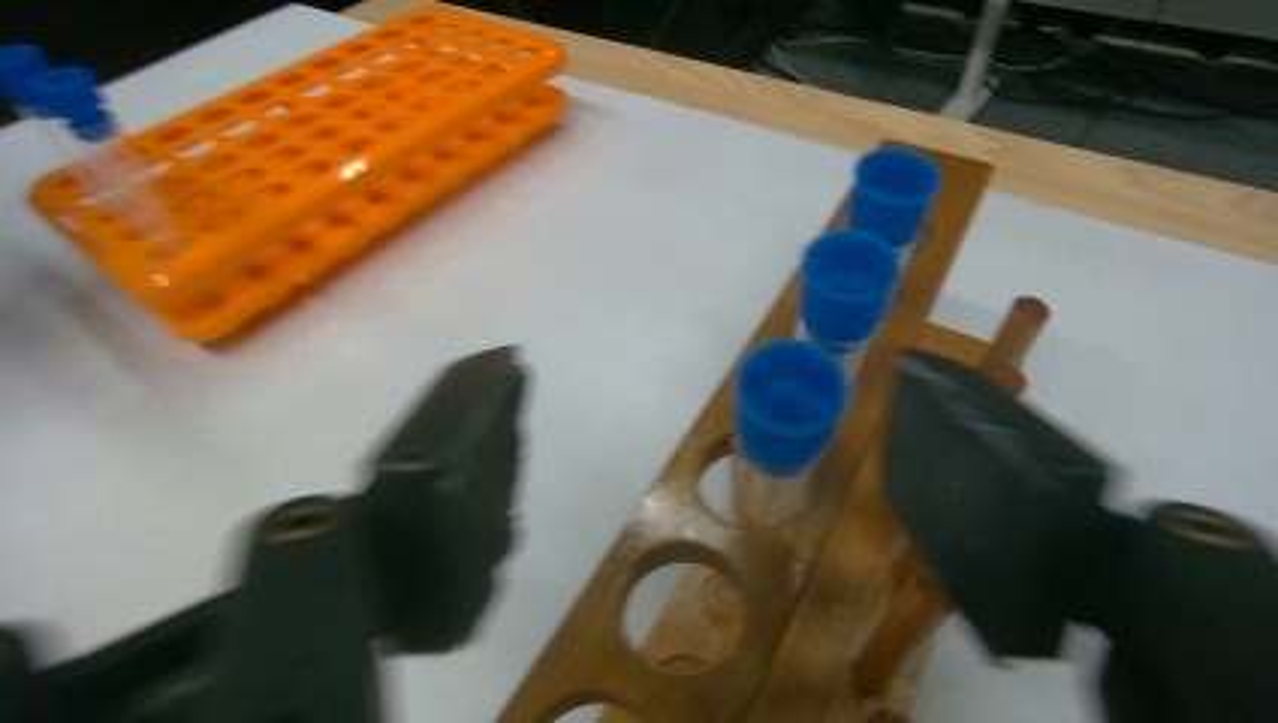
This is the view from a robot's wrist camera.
Q1. The orange rack located at [293, 170] is the target. Does the blue cap located at [791, 381] need to go farther from the camera or closer to it to reach it? Pick one.
1: farther 2: closer
A1. 1

Q2. The orange rack located at [293, 170] stays where it is. Does the blue cap located at [791, 381] need to be moved left or right to reach it?
1: right 2: left
A2. 2

Q3. With respect to the camera, is the blue-capped test tube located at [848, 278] moved farther or closer when it's brought to the orange rack located at [293, 170]?
1: closer 2: farther
A3. 2

